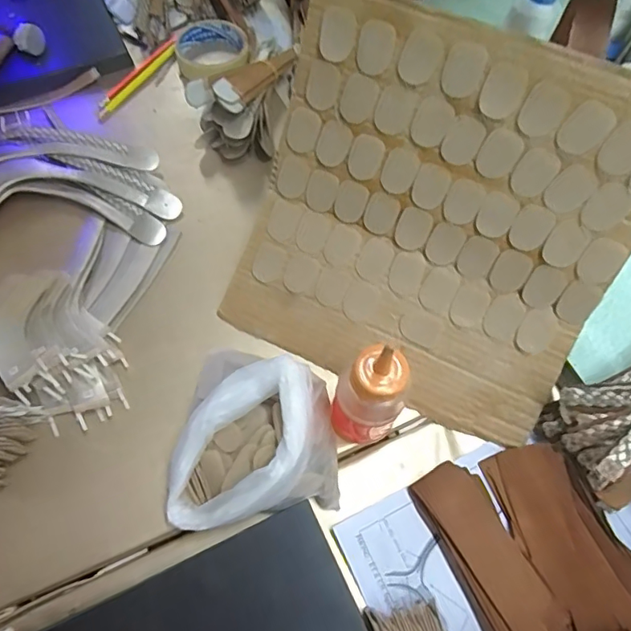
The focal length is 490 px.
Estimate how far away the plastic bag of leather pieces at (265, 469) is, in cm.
37.8
